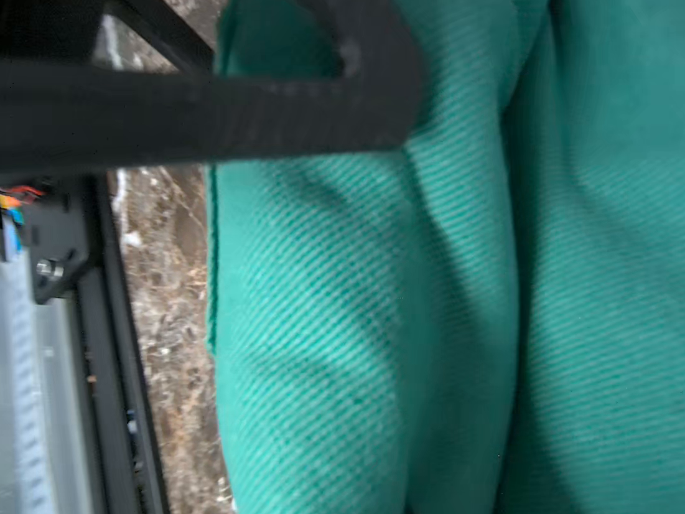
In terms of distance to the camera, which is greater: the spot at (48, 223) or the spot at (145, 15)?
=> spot at (48, 223)
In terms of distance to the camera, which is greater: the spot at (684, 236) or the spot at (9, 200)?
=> spot at (9, 200)
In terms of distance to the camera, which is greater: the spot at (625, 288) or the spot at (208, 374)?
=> spot at (208, 374)
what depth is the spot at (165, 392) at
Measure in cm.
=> 20.8
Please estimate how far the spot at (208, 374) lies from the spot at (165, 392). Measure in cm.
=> 3.1
